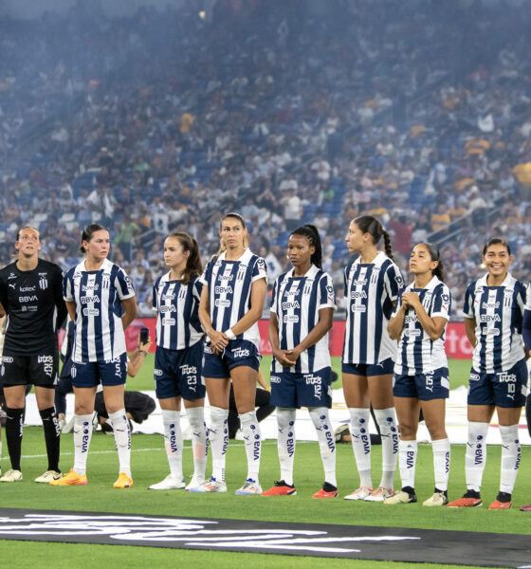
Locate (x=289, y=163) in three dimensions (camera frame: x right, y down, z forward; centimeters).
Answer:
(69, -345, 6212)

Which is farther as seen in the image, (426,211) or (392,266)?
(426,211)

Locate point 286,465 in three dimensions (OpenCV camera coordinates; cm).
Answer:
(15, 126, 1520)

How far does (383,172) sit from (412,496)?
45121 millimetres

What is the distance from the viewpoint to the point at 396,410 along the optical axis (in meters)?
14.4

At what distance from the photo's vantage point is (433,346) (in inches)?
562

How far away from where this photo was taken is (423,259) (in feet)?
47.3

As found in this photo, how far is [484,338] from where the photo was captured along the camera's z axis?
14.1 metres

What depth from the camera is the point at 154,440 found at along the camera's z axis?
22.8 metres

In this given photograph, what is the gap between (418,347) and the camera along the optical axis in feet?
46.7

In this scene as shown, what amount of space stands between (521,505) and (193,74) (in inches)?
2221

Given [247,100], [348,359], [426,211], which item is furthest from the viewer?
[247,100]

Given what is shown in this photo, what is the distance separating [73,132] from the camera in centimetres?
6844

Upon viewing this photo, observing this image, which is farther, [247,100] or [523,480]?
[247,100]

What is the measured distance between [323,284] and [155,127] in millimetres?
51856

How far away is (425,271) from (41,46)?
58.8 meters

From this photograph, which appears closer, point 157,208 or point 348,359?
point 348,359

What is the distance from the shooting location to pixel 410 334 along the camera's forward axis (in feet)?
47.1

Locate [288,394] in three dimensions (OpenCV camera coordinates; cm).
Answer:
(16, 76, 1512)

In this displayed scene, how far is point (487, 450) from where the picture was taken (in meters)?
20.5

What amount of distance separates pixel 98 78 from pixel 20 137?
3834 millimetres

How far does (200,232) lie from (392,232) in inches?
255

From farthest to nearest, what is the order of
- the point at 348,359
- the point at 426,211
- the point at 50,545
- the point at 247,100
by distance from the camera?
the point at 247,100
the point at 426,211
the point at 348,359
the point at 50,545
